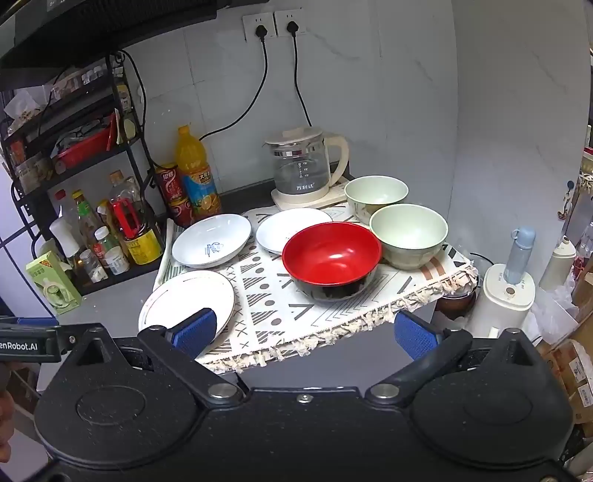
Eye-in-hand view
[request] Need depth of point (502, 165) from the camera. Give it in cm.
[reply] ~79.8 centimeters.
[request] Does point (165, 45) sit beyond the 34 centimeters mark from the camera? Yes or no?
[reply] Yes.
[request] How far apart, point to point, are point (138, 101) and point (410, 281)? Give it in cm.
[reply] ~75.3 centimeters.
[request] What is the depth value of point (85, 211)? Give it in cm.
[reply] ~51.5 centimeters.
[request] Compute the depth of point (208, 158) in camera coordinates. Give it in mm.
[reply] ~711 millimeters.
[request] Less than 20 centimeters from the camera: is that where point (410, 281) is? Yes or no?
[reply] No.
